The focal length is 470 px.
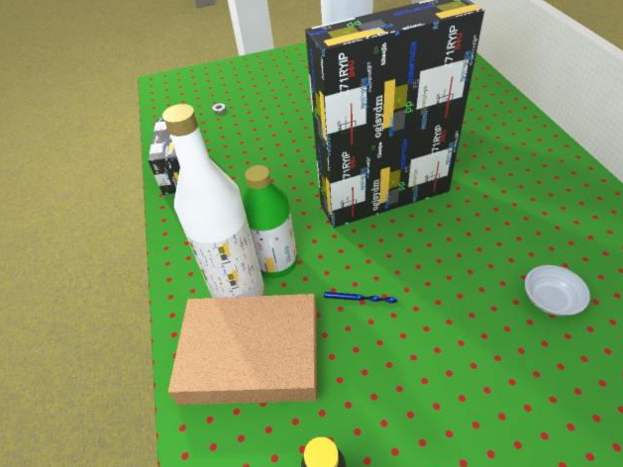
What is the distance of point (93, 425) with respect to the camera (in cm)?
121.7

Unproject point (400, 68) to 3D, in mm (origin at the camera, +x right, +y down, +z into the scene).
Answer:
(110, -203, 575)

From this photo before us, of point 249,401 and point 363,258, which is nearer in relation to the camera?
point 249,401

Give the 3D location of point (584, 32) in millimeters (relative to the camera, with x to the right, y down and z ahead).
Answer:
(450, -332, 768)

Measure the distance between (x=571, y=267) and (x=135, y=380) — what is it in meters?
1.123

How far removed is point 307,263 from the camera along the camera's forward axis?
700mm

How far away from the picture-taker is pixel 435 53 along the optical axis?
1.891 ft

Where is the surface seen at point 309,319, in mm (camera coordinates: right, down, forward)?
(-3, 109, 591)

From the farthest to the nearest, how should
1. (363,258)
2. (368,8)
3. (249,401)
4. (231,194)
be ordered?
(368,8) → (363,258) → (249,401) → (231,194)

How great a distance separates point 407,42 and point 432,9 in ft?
0.197

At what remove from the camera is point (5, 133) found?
7.111 ft

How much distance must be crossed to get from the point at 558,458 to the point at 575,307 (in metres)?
0.196

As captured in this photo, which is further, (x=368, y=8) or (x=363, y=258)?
(x=368, y=8)

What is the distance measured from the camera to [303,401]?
560 mm

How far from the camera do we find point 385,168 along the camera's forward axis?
0.689m

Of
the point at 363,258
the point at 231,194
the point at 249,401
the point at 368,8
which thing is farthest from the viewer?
the point at 368,8

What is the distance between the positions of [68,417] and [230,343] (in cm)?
92.5

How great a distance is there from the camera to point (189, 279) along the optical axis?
69.8 centimetres

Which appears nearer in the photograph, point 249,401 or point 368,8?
point 249,401

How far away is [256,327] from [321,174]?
256mm

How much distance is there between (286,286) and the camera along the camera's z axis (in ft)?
2.216

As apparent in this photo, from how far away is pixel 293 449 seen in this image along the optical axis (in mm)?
525

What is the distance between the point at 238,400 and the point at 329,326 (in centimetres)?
15.1
